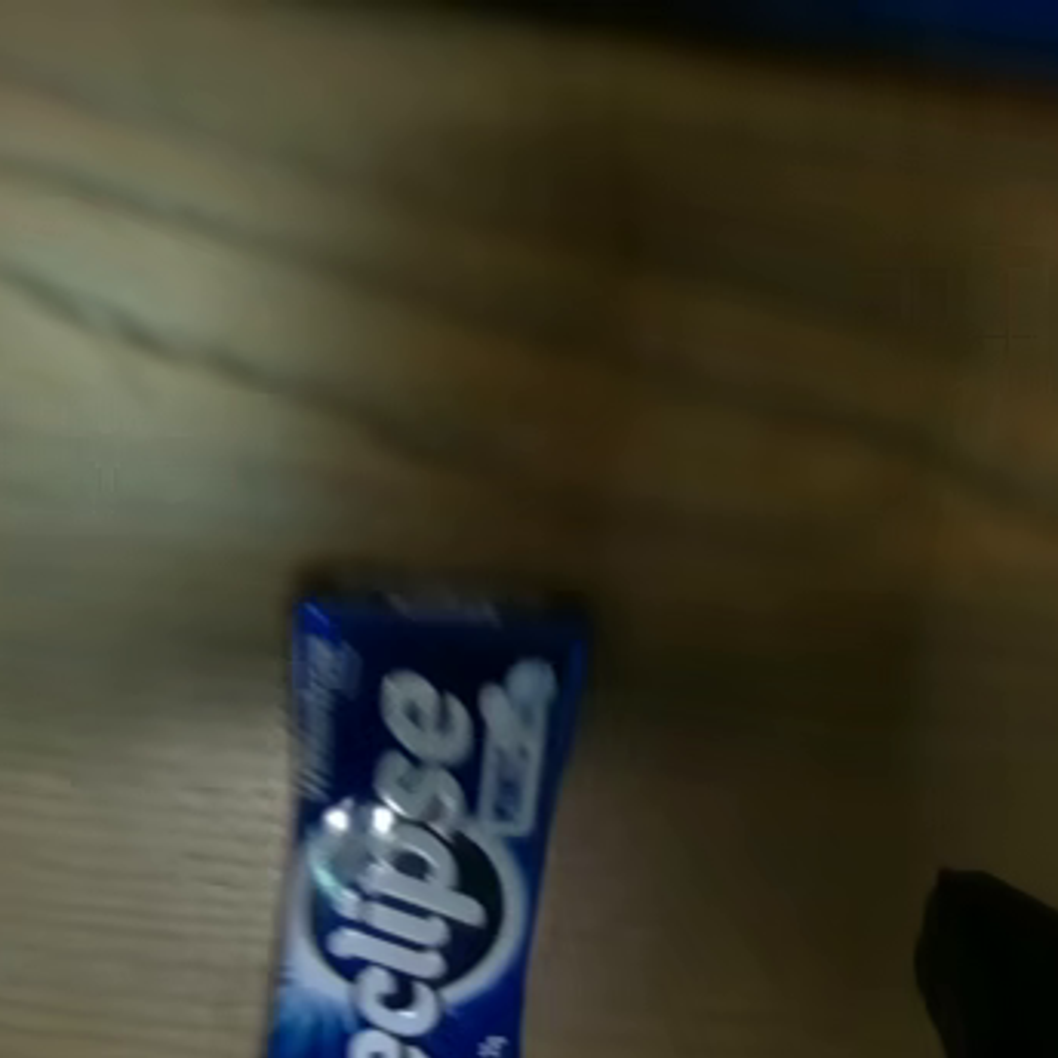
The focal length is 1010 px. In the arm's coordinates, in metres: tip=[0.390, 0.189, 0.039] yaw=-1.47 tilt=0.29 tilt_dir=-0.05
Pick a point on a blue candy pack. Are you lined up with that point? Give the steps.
Blue candy pack: at (416, 847)
Where the gripper would land: (455, 770)
Gap right in the image ~ -0.005 m
Gap up in the image ~ -0.011 m
Image right, in the arm's axes = (cos(yaw), sin(yaw)) = (cos(-1.47), sin(-1.47)) = (0.101, -0.995)
Image up, in the arm's axes = (-sin(yaw), cos(yaw)) = (0.995, 0.101)
Move = gap right * image right + gap up * image up = -0.005 * (0.101, -0.995) + (-0.011) * (0.995, 0.101) = (-0.011, 0.004) m
Goal = tip + move = (0.390, 0.189) + (-0.011, 0.004) = (0.379, 0.193) m
Distance to move = sqrt((-0.011)**2 + 0.004**2) = 0.012 m
Lined up (within 0.02 m)? 0.012 < 0.02, so yes
